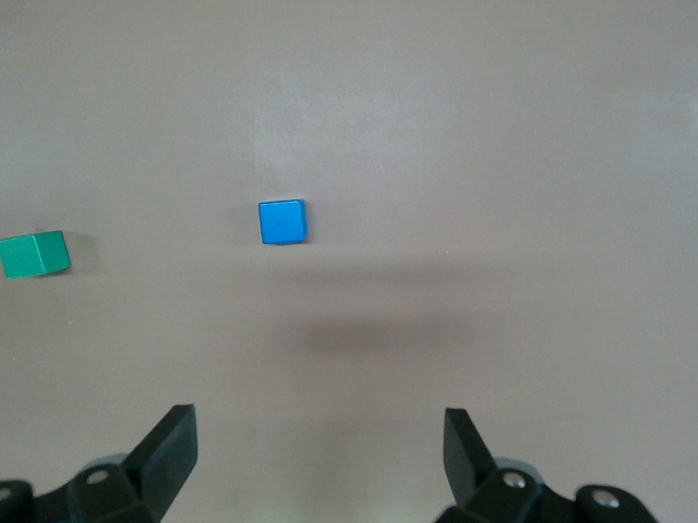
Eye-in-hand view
the blue block @ x=281, y=218 vertical misalignment, end effector frame (inches; count down as positive): -2.9
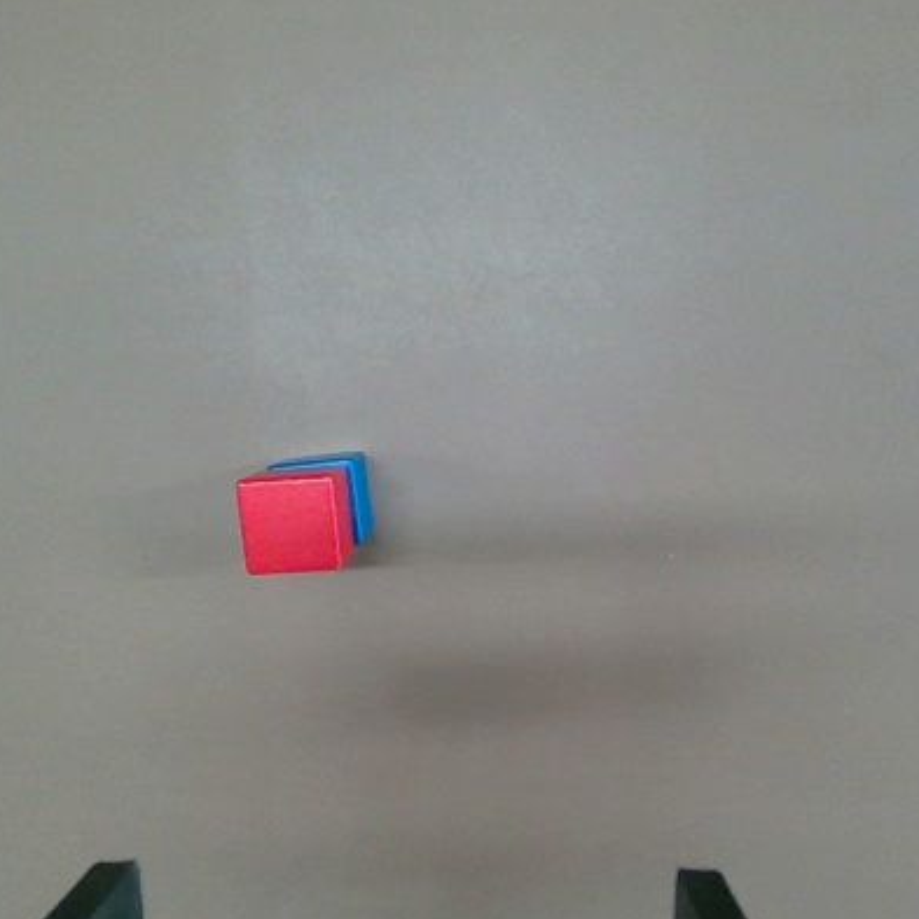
the red block @ x=295, y=513 vertical misalignment, end effector frame (inches; positive means down): -1.9
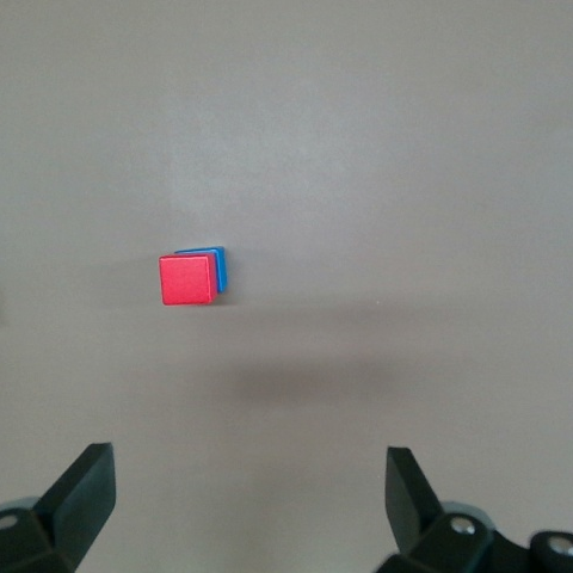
the blue block @ x=222, y=271 vertical misalignment, end effector frame (inches; use signs: + is down): -1.4
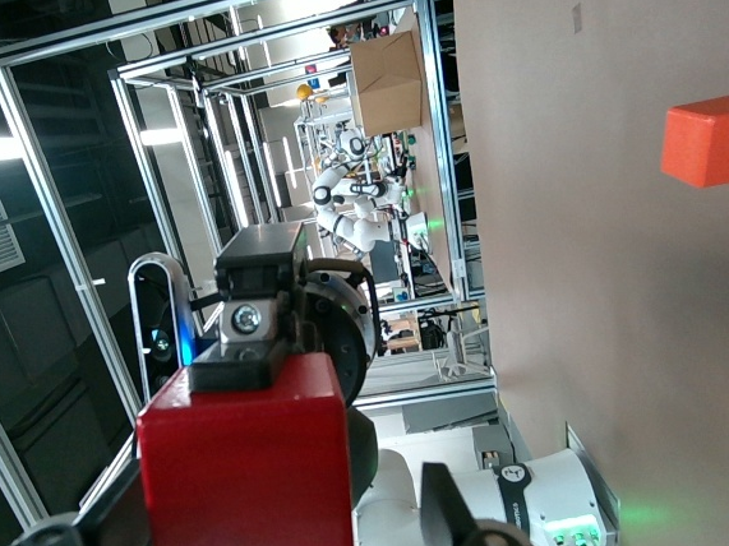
the red block @ x=245, y=468 vertical misalignment, end effector frame (inches; positive means down): -0.7
